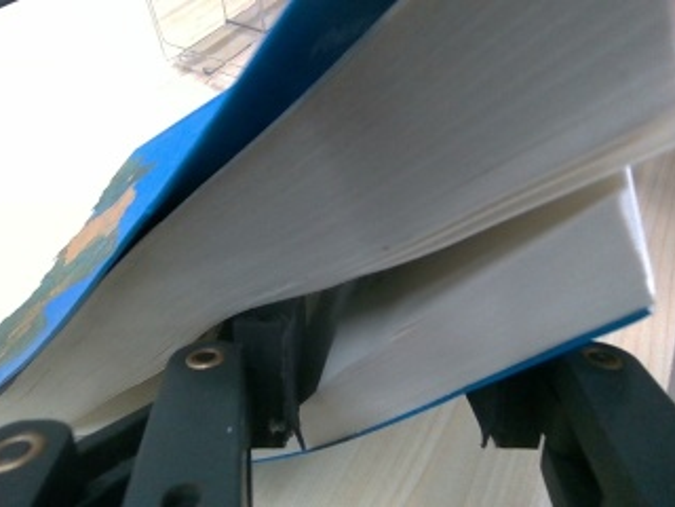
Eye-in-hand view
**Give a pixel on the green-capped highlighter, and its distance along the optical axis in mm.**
not in this picture

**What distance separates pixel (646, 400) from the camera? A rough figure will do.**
62 mm

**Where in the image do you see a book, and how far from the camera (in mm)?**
(477, 127), 54 mm

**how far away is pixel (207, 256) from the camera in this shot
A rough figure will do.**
74 mm

